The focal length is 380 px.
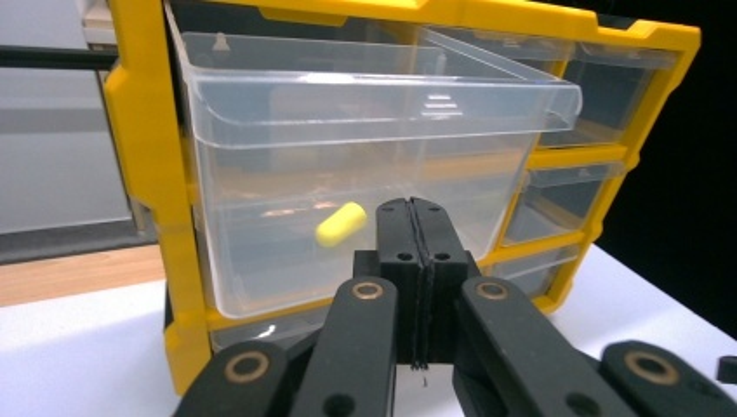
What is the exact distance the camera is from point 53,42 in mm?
1007

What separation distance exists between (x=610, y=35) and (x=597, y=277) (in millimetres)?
381

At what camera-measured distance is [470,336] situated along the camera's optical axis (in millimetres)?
70

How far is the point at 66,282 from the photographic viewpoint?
413 millimetres

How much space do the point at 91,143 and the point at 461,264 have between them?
1435 millimetres

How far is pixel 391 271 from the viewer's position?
0.083 metres

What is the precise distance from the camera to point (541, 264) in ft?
1.207

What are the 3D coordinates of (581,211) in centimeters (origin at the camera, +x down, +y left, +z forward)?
(0.2, -21.1, 37.4)

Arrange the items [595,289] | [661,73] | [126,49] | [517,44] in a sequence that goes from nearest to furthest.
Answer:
[126,49] → [517,44] → [661,73] → [595,289]

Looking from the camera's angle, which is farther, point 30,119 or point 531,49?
point 30,119

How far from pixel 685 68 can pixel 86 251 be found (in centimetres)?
159.7

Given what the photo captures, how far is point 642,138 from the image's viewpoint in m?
0.332

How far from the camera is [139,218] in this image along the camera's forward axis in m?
1.376

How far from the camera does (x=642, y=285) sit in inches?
20.43

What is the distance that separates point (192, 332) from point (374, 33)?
203 millimetres

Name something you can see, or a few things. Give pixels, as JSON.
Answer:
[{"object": "clear drawer", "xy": [348, 113]}]

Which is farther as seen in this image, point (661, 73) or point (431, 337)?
point (661, 73)

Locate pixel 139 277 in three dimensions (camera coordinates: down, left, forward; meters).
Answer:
(0.077, 0.260, 0.426)
